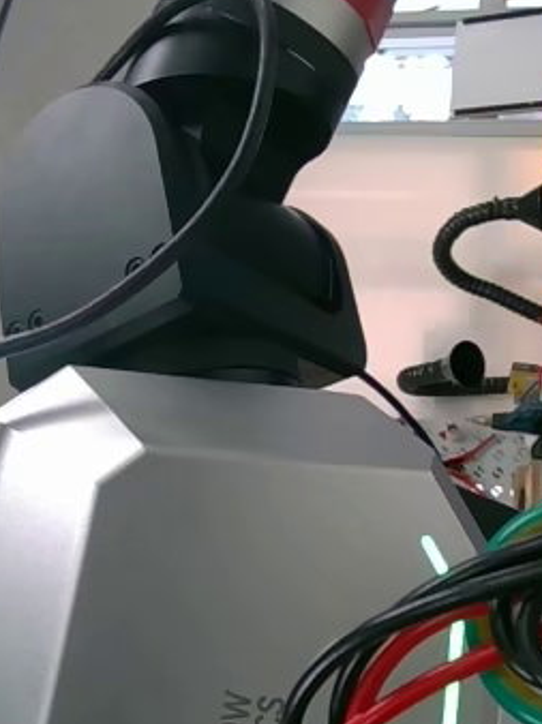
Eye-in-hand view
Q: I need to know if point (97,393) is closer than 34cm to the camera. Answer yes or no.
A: Yes
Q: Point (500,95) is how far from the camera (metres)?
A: 3.826m
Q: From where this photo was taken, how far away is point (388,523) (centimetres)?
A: 24.4cm
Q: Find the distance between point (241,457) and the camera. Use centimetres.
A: 24.3cm
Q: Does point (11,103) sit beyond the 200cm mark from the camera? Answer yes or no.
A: Yes
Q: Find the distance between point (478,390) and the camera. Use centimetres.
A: 316.3cm
